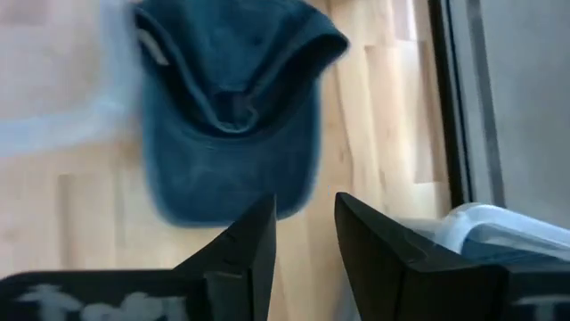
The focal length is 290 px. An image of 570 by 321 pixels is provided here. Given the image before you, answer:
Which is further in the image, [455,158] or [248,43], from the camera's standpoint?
[455,158]

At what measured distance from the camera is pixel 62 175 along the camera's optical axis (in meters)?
0.25

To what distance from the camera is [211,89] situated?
25.5 centimetres

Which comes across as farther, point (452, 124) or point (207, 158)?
point (452, 124)

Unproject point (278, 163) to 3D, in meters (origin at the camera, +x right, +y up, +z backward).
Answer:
(-0.005, -0.002, -0.291)

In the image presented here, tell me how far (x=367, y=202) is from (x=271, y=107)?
0.15m

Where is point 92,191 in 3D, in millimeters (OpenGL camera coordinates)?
(-169, -26, -253)

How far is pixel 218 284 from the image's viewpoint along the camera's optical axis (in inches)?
1.45

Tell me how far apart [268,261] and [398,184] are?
291 mm

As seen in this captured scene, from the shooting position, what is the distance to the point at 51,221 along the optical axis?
24.3cm

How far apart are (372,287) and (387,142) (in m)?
0.28

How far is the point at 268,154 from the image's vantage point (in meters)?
0.29

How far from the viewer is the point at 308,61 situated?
0.26 meters

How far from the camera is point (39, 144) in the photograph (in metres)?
0.24

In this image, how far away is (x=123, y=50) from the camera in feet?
0.87

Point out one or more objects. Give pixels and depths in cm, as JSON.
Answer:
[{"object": "crown", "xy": [226, 106], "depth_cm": 26.6}]

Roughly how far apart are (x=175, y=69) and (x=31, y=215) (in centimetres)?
17.2

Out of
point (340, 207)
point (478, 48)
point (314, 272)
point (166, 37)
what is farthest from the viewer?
point (478, 48)
